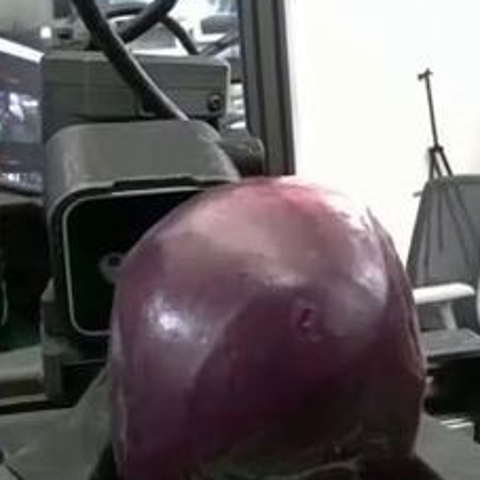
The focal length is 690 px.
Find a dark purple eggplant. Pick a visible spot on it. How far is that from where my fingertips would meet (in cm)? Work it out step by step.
Where the fingertips would meet: pixel (249, 410), depth ≈ 11.0 cm
Dark purple eggplant: pixel (267, 360), depth ≈ 7.3 cm
Ahead = object depth - fingertip depth = 7.3 - 11.0 = -3.7 cm
Right of the fingertips ≈ -0.1 cm
Down from the fingertips ≈ -1.2 cm
Total distance = sqrt(ahead^2 + right^2 + down^2) = sqrt((-3.7)^2 + (-0.1)^2 + (-1.2)^2) = 3.9 cm
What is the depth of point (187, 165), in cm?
17.3
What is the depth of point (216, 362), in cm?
7.4
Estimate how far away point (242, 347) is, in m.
0.073
